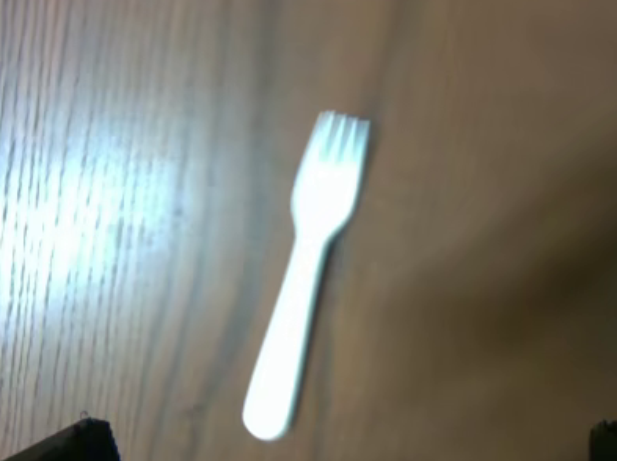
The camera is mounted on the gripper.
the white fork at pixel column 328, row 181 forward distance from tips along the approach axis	162 millimeters
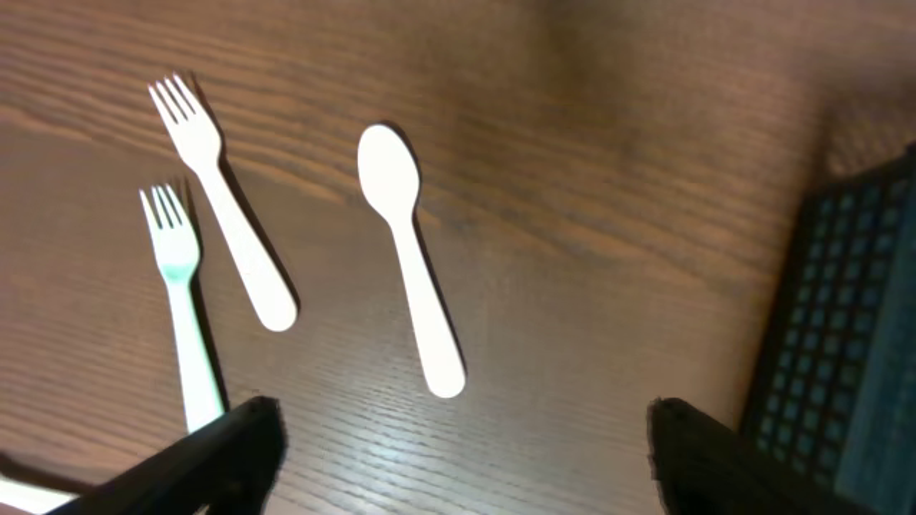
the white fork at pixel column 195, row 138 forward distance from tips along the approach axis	207 millimeters
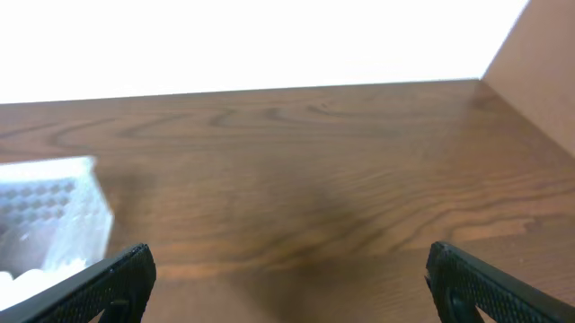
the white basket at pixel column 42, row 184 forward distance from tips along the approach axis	182 millimeters
